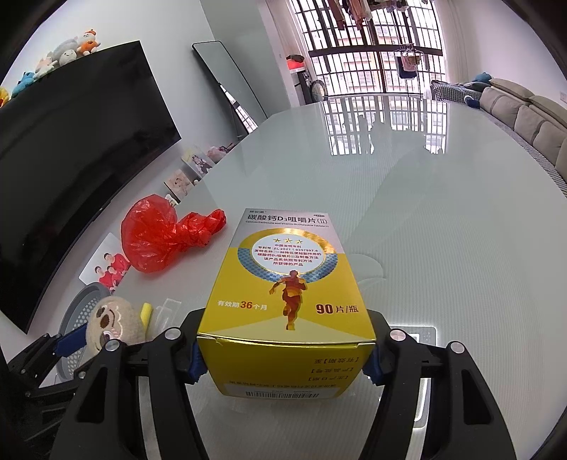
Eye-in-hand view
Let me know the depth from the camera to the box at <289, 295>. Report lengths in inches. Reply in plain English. Close to 3.6 inches.
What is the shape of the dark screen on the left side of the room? Rectangular and flat.
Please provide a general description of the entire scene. The photograph shows a room with a glossy, pale floor and a barred window at the far end. A large dark screen stands on the left, and a cushioned sofa is partly visible on the right. In the foreground, a yellow and white package is situated between black gripper fingers, with a red plastic bag lying beyond it to the left.
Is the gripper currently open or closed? The gripper is open, with its black fingers spread apart on either side of the front of the view.
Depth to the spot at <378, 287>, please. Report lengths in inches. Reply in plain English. Roughly 7.3 inches from the viewpoint.
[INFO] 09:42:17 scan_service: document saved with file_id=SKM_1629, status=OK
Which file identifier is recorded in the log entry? The recorded file identifier is SKM_1629.
